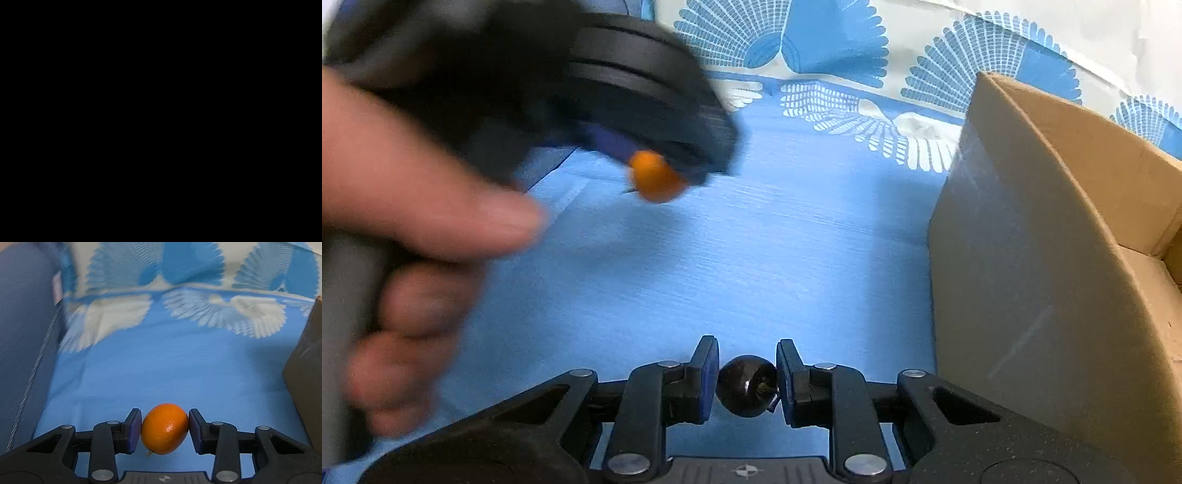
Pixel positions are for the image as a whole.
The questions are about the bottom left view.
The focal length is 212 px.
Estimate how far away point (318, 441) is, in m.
0.20
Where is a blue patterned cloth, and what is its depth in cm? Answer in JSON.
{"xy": [172, 371], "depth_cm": 28.6}
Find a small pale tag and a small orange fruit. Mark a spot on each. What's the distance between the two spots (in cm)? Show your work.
Small pale tag: at (57, 289), depth ~ 32.8 cm
Small orange fruit: at (165, 429), depth ~ 13.7 cm
Gap in the image plane ~ 26.1 cm
Depth gap = 32.8 - 13.7 = 19.1 cm
Total distance = sqrt(gap in the image plane**2 + depth gap**2) = sqrt(26.1**2 + 19.1**2) = 32.3 cm
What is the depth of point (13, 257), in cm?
24.5
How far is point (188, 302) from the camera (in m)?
0.41
